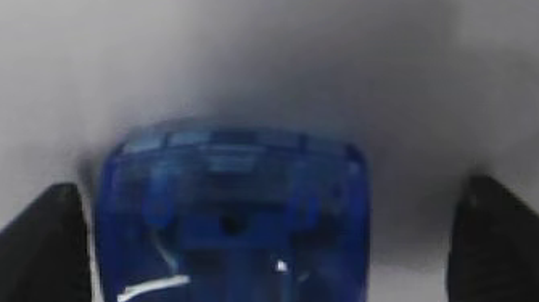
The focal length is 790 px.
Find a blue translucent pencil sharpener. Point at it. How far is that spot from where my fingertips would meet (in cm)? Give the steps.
Where the fingertips would meet: at (265, 204), depth ~ 12.1 cm
Blue translucent pencil sharpener: at (232, 230), depth ~ 10.5 cm
Forward = object depth - fingertip depth = 10.5 - 12.1 = -1.6 cm
Right of the fingertips ~ -0.4 cm
Down from the fingertips ~ 0.0 cm
Straight-line distance = sqrt(forward**2 + right**2 + down**2) = sqrt((-1.6)**2 + (-0.4)**2 + 0.0**2) = 1.6 cm
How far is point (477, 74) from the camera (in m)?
0.107
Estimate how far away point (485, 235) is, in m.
0.102
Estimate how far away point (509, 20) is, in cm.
10.3
